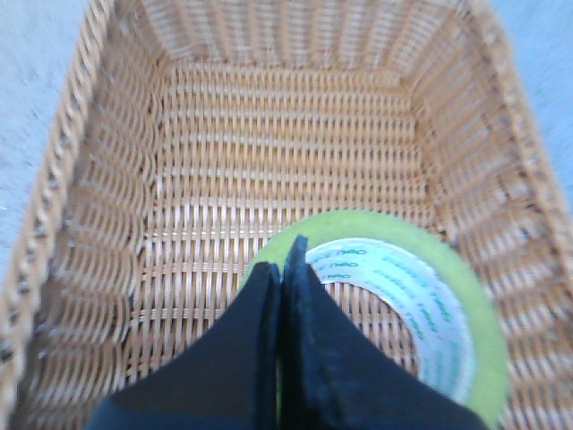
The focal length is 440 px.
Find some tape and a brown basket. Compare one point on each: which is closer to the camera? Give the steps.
Tape: at (372, 251), depth ≈ 19.4 cm
Brown basket: at (218, 123), depth ≈ 28.1 cm
Depths: 19.4 < 28.1
Closer to the camera: tape
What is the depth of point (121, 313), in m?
0.209
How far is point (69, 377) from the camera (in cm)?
17.5
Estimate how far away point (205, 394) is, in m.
0.060
